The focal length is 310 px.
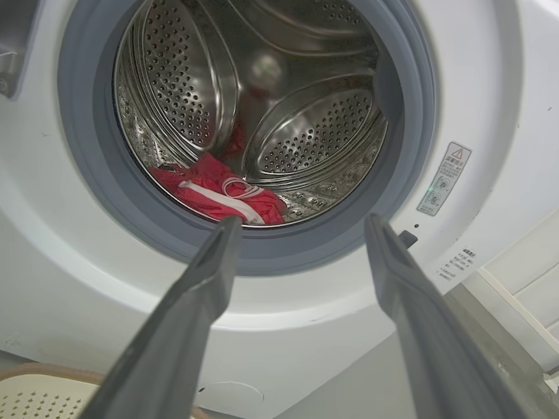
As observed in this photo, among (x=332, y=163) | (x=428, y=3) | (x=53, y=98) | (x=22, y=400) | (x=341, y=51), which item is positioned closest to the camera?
(x=428, y=3)

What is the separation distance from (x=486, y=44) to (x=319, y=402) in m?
0.745

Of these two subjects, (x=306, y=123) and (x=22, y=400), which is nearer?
(x=22, y=400)

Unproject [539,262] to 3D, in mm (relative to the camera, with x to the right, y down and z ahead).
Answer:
(1776, 364, 1970)

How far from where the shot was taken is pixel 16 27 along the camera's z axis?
0.244 m

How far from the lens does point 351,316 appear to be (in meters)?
0.398

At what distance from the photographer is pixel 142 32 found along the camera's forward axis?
58.9 cm

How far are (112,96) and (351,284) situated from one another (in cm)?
34.9

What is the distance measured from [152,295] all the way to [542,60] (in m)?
0.467

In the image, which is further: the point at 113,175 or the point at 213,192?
the point at 213,192

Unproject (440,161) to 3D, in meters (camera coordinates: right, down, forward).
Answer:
(0.161, -0.048, 0.301)

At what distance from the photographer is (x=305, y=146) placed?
2.289 ft

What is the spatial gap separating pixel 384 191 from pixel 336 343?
0.781 ft

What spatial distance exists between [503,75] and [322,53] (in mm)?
402

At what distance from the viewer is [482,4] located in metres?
0.222

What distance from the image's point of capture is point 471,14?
0.227 metres

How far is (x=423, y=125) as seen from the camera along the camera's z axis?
28.0 centimetres

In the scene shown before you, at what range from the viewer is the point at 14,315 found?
0.400 m

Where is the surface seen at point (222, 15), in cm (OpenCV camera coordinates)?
(-10.1, -34.6, 56.2)

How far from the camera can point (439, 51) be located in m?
0.245

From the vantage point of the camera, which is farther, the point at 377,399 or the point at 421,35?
the point at 377,399

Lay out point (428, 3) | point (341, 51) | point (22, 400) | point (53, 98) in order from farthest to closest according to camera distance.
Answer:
point (341, 51) → point (22, 400) → point (53, 98) → point (428, 3)

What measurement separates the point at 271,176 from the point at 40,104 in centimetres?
48.9
